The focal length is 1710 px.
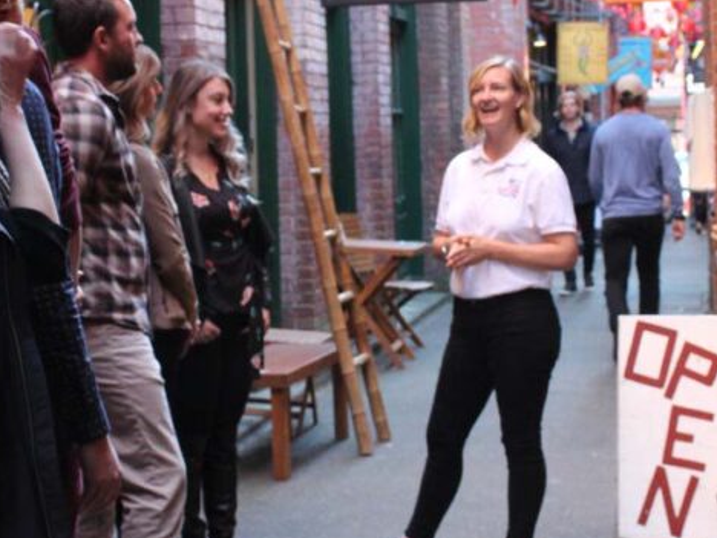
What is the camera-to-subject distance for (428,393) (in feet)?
36.8

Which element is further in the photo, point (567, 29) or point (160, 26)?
point (567, 29)

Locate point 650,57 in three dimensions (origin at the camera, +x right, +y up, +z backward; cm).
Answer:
(691, 501, -4056)

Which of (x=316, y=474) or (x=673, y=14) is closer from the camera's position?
(x=316, y=474)

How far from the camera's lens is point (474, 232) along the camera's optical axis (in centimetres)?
633

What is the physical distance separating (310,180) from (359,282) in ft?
6.01

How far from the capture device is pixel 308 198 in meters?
8.97

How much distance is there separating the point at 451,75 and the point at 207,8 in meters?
10.2

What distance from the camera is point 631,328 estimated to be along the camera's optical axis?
702 cm

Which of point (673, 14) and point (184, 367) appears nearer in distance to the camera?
point (184, 367)

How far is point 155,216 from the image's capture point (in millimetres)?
5718

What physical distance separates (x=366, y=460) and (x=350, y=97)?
21.8ft

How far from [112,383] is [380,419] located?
14.3 ft

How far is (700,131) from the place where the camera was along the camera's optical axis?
11178mm

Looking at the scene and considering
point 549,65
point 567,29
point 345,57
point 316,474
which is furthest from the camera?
point 549,65

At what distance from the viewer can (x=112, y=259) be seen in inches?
198

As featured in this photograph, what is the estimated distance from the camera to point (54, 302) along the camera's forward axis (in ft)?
11.0

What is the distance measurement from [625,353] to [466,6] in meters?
15.6

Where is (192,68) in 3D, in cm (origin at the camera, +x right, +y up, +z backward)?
(-63, 76, -642)

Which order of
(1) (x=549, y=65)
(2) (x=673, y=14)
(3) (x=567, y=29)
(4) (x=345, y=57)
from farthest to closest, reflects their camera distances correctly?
1. (2) (x=673, y=14)
2. (1) (x=549, y=65)
3. (3) (x=567, y=29)
4. (4) (x=345, y=57)

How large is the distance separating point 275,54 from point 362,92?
6.30m

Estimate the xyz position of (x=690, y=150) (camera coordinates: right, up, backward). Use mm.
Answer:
(2430, 867, -12611)

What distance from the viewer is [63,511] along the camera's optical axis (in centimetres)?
303
